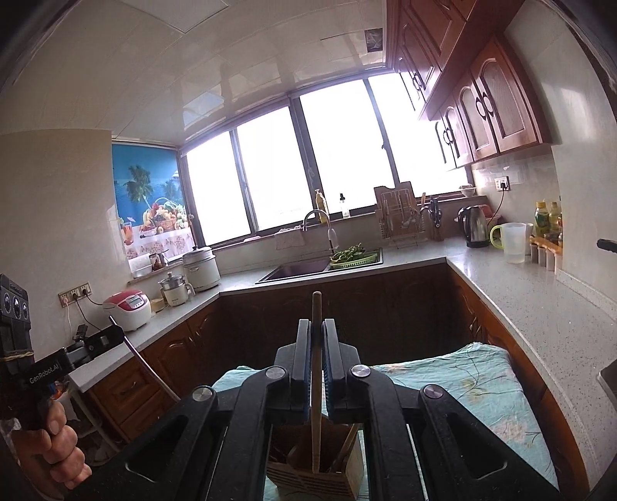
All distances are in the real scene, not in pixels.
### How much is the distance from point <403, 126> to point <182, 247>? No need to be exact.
approx 228 centimeters

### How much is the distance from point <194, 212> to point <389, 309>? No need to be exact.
approx 209 centimeters

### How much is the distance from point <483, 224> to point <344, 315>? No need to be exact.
approx 97 centimeters

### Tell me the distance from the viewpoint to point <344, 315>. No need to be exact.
About 134 centimeters.

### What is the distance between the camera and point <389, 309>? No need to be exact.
Around 126 centimeters.

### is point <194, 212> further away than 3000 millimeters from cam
no

